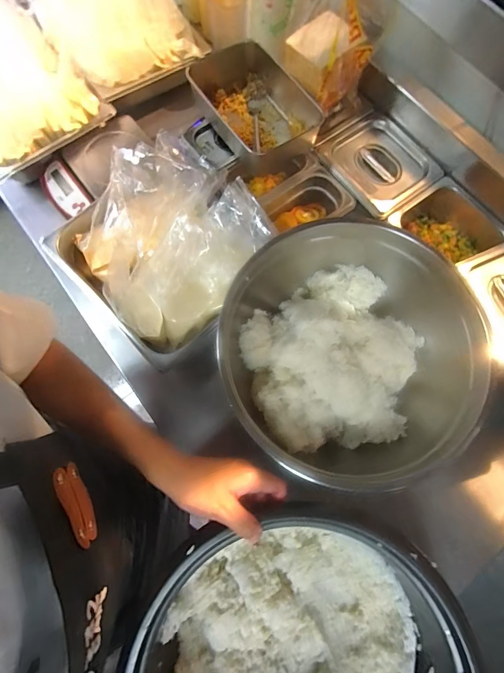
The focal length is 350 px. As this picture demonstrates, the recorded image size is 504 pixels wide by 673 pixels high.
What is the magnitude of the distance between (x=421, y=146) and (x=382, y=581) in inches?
27.24

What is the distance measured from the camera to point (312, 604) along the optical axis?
19.55 inches

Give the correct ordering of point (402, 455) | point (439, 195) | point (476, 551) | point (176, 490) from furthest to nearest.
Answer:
point (439, 195) → point (476, 551) → point (402, 455) → point (176, 490)

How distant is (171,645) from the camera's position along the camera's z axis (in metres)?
0.444

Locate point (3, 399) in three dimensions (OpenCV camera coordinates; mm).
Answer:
(-196, 50, 272)

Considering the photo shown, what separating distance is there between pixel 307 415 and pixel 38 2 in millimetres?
964

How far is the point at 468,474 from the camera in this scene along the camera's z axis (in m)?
0.556

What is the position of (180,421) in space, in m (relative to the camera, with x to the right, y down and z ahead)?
(-0.122, 0.144, 0.587)

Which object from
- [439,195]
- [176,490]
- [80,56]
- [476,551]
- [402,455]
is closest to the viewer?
[176,490]

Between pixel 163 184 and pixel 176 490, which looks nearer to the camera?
pixel 176 490

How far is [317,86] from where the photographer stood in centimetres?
53.6

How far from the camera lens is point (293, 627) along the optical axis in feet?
1.526

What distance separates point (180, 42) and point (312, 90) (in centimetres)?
35.1

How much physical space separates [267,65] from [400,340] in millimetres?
538

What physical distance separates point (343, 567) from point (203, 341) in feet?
1.352

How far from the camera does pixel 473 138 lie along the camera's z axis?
0.574m

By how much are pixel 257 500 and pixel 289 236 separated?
0.360 meters

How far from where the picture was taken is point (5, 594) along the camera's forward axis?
8.81 inches

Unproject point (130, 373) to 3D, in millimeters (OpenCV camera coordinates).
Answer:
(-213, 66, 607)

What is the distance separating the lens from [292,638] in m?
0.467

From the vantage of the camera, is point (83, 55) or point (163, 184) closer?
point (163, 184)

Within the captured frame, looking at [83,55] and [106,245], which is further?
[83,55]

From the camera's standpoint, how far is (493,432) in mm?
548
